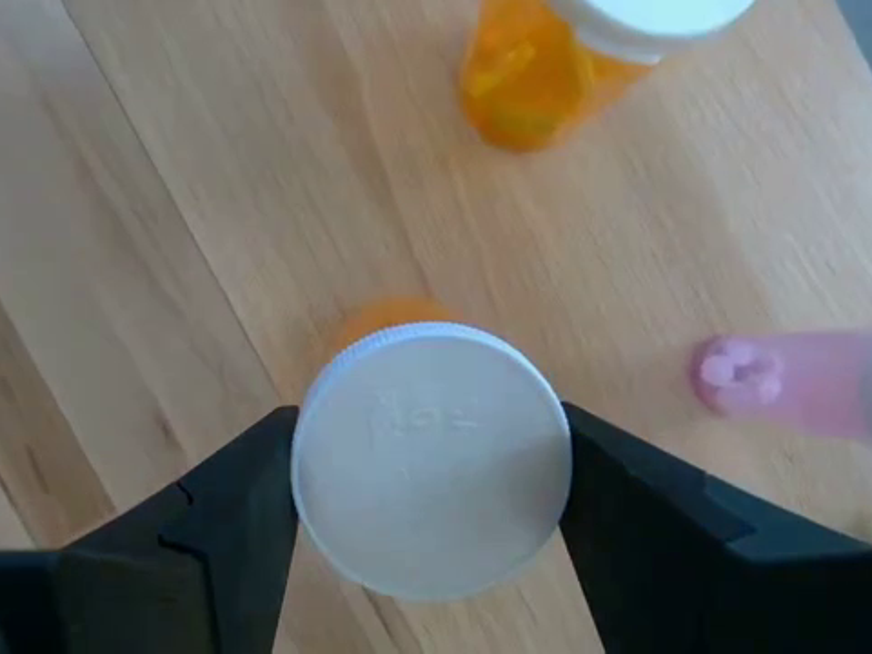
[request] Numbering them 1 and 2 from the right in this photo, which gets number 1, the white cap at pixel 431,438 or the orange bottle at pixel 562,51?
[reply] the orange bottle
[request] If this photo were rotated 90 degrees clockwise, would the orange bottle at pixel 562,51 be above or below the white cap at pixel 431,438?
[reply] below
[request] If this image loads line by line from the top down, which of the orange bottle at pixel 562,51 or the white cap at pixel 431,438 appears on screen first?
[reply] the orange bottle
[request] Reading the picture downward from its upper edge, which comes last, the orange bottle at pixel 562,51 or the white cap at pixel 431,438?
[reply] the white cap
